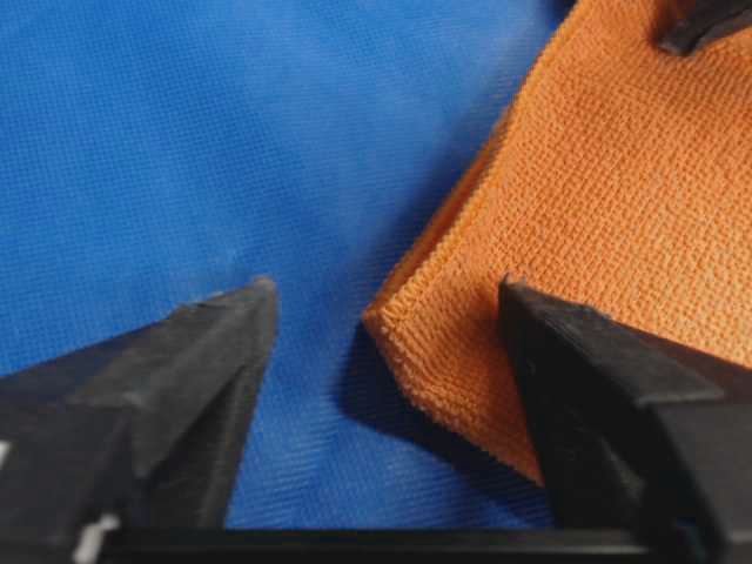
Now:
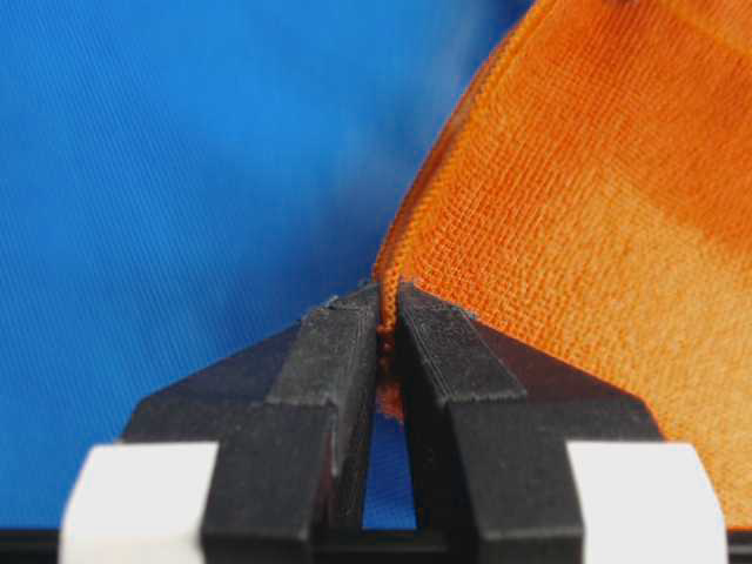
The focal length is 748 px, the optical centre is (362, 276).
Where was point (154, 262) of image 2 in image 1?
[149, 187]
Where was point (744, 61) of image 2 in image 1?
out of view
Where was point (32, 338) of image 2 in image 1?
out of view
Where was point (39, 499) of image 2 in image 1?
out of view
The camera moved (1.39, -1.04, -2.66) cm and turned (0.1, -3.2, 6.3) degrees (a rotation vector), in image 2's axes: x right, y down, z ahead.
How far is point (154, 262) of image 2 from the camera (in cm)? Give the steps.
Match in image 1: (149, 187)
Lens distortion: small
With the camera's turn undone = (149, 187) rotated by (-0.1, 3.2, -6.3) degrees = (185, 211)
Parallax in y = 211 - 262 = -51 px
Pixels from centre = 211 - 276 = -65 px
Depth = (focal length × move down - pixels from centre × move ahead) / parallax = (748 × (-1.04) - (-65) × (-2.66)) / (-51) = (-777.92 - 172.9) / (-51) = -950.82 / (-51) = 18.6 cm
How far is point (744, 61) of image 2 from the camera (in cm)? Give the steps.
Match in image 1: out of view, so can't triangulate
Depth by eye ≈ 19.1 cm
